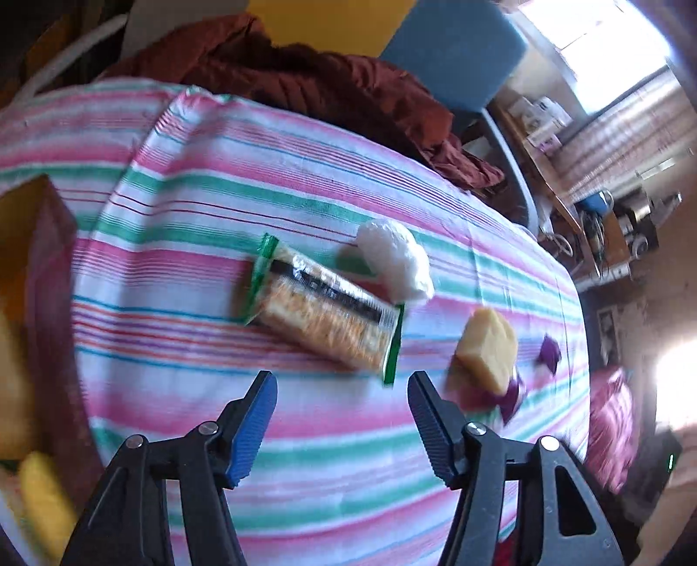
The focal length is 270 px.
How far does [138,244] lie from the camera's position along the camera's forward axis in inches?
5.44

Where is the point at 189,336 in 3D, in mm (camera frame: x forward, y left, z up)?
(136, 88, -19)

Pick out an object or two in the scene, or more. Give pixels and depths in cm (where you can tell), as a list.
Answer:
- purple snack bag [512, 392]: 21.7 cm
- green-edged cracker packet [325, 309]: 15.8 cm
- gold tin [26, 279]
- yellow sponge block [486, 348]: 20.6 cm

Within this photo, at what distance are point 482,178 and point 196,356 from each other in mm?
526

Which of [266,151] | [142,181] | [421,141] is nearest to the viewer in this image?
[142,181]

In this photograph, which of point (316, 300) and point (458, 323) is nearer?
point (316, 300)

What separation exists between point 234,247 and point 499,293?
29.8 centimetres

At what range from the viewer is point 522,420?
0.26 metres

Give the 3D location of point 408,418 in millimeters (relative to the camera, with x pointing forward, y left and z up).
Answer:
(189, -51, -88)

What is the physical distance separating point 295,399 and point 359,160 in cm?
22.4

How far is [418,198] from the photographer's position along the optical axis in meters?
0.27

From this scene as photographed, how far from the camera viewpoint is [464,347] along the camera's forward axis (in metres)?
0.22

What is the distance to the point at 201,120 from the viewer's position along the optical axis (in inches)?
7.09

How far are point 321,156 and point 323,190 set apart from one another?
4.3 cm

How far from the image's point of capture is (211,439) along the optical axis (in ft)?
0.21

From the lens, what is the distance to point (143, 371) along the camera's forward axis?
0.12 metres

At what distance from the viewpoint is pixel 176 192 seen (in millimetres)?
153

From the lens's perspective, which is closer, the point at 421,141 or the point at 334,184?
the point at 334,184
